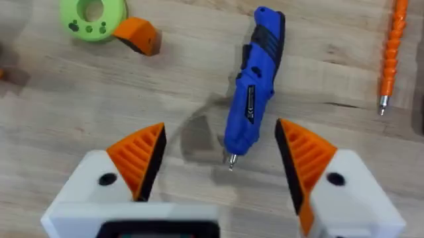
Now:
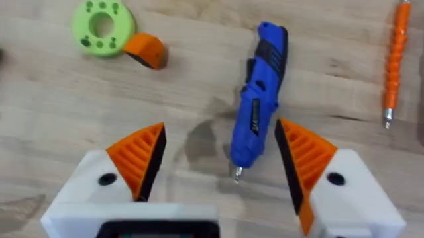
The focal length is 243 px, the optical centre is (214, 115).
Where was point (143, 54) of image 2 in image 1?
[135, 39]
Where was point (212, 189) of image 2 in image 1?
[206, 177]
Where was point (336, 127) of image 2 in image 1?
[331, 114]
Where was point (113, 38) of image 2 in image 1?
[103, 23]
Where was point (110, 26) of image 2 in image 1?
[100, 10]
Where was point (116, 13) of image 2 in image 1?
out of view
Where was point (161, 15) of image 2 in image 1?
out of view
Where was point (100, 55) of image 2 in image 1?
[89, 40]
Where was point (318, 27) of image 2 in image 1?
[315, 12]
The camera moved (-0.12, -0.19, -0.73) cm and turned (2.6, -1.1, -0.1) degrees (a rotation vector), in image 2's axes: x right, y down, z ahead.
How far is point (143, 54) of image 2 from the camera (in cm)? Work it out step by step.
In image 1: (135, 39)
Lens distortion: small
With the camera's turn undone = (135, 39) rotated by (-2.6, 1.1, 0.1) degrees = (141, 51)
Shift in y = 51 - 54 = -3 px, too small to triangulate
Depth ≈ 29.8 cm
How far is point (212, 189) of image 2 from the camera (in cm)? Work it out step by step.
In image 1: (206, 177)
Lens distortion: small
With the camera's turn undone = (206, 177) rotated by (-2.6, 1.1, 0.1) degrees = (210, 189)
Shift in x = 210 - 212 = -2 px, too small to triangulate
Depth ≈ 36.7 cm
